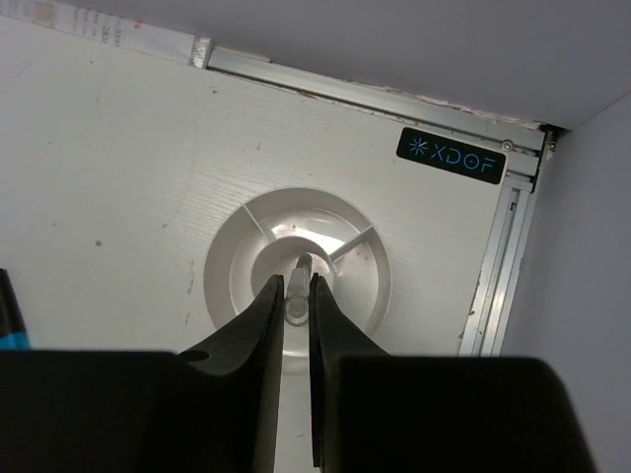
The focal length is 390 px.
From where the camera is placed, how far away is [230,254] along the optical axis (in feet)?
1.143

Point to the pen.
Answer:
(294, 291)

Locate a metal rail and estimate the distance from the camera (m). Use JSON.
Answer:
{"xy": [498, 256], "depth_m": 0.406}

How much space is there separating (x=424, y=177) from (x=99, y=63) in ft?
1.264

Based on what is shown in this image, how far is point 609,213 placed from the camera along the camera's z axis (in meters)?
0.310

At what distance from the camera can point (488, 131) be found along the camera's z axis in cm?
42.0

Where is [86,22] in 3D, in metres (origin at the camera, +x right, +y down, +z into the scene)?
(-0.268, -0.257, 0.446)

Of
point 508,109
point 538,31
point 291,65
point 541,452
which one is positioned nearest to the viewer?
point 541,452

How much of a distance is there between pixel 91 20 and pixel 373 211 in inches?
15.62

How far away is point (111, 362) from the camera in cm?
3.4

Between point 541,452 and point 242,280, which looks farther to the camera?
point 242,280

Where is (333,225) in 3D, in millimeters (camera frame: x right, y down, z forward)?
(17, -17, 377)

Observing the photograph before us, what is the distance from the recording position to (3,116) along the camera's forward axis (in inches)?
17.01

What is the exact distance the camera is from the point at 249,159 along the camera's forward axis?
1.351 ft

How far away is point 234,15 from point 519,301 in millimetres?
416

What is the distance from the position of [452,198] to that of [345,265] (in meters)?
0.133

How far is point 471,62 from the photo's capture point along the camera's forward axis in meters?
0.350

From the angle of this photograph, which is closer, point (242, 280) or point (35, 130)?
point (242, 280)

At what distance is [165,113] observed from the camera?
423mm
